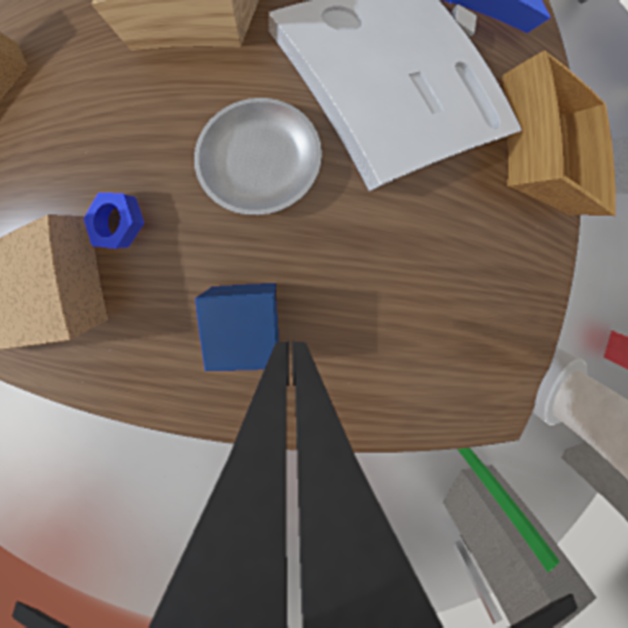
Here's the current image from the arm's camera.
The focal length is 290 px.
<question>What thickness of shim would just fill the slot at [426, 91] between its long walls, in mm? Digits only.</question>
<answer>13</answer>
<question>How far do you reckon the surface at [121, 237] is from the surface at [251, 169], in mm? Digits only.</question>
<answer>101</answer>
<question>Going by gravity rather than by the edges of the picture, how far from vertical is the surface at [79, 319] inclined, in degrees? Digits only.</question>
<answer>0</answer>
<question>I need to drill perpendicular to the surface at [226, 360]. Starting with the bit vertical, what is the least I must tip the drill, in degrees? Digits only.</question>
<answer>1</answer>
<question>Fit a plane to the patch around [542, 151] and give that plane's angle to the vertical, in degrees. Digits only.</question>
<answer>0</answer>
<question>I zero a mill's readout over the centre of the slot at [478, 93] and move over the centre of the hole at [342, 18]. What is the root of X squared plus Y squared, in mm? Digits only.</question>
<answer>120</answer>
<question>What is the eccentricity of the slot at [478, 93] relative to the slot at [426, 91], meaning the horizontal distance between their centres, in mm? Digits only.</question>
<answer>52</answer>
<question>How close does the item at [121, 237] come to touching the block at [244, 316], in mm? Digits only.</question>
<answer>71</answer>
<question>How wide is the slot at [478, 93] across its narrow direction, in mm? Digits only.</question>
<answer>19</answer>
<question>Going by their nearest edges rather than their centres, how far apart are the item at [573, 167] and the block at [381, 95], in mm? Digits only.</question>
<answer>5</answer>
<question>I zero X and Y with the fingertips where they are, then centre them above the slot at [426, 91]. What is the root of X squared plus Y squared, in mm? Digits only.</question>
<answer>191</answer>
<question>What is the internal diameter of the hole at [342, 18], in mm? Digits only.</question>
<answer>30</answer>
